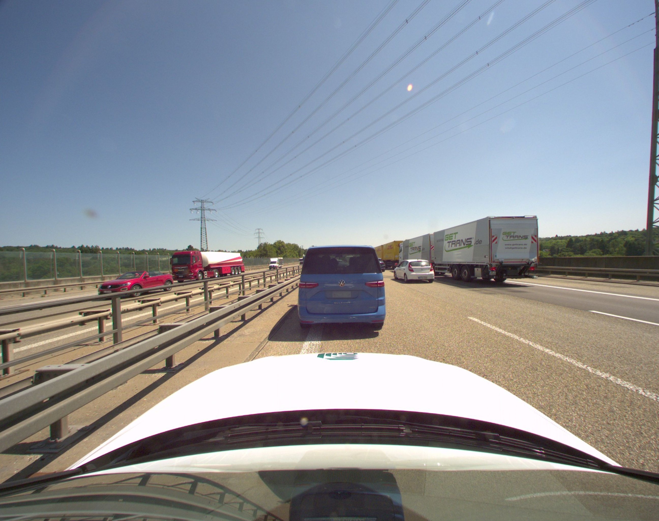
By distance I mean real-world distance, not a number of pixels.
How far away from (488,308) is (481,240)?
7.79 meters

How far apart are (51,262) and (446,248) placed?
106 feet

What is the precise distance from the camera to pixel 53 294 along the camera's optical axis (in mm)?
19026

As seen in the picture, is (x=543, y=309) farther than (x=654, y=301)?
No

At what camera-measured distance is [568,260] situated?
1797 cm

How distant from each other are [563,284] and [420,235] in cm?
1144

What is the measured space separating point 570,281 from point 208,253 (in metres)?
33.8

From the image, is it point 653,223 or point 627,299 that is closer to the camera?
point 627,299

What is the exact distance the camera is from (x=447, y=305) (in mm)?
7989

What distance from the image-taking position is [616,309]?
6.85 metres

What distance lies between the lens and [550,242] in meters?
12.6

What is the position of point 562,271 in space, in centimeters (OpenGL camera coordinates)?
(1715, -89, -1849)

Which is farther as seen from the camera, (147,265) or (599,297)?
(147,265)

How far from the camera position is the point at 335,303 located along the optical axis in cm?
491

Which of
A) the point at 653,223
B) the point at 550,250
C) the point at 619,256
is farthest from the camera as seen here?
the point at 653,223

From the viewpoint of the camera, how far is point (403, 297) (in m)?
9.69

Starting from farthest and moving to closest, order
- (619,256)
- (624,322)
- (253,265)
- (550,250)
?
1. (253,265)
2. (619,256)
3. (550,250)
4. (624,322)

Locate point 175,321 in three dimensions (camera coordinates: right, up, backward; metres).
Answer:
(-3.97, -1.53, -6.18)

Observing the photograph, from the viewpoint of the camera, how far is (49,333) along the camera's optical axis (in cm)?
411

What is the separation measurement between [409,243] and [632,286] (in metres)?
16.4

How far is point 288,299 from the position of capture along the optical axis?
30.3 feet

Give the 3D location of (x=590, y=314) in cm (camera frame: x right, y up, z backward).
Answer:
(673, -142, -646)

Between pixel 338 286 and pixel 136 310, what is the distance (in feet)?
16.3
